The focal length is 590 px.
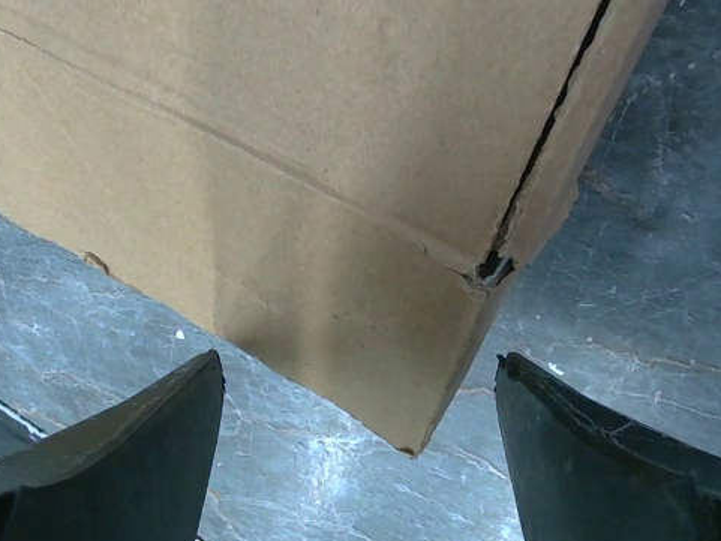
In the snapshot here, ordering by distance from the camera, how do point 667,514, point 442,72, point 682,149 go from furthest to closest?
point 682,149
point 442,72
point 667,514

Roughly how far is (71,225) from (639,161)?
0.458ft

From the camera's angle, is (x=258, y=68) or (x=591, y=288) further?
(x=591, y=288)

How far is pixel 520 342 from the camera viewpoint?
0.555 ft

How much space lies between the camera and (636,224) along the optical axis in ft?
0.468

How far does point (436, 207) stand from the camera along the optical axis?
0.315 ft

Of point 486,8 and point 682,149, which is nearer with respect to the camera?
point 486,8

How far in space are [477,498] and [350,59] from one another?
161 millimetres

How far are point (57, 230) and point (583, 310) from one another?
14.1 cm

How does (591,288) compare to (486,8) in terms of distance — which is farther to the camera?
(591,288)

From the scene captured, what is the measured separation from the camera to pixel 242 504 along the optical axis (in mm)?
266

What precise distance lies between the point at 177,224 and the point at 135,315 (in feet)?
0.445

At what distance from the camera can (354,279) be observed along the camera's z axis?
11.1cm

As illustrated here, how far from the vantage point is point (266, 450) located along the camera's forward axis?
243mm

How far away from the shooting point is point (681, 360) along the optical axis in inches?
5.90

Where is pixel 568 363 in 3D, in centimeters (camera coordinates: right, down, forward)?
(5.9, 2.6, 16.5)

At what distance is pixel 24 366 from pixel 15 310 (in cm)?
3.6

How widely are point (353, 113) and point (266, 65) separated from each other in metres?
0.018

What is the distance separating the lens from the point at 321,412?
0.219 meters

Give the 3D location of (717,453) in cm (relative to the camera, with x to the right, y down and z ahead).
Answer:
(9.7, 4.9, 15.4)

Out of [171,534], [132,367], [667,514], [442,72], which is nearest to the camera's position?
[667,514]

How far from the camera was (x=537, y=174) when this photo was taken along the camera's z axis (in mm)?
87

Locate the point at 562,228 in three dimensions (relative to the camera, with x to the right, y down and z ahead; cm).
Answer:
(5.2, -1.1, 15.2)
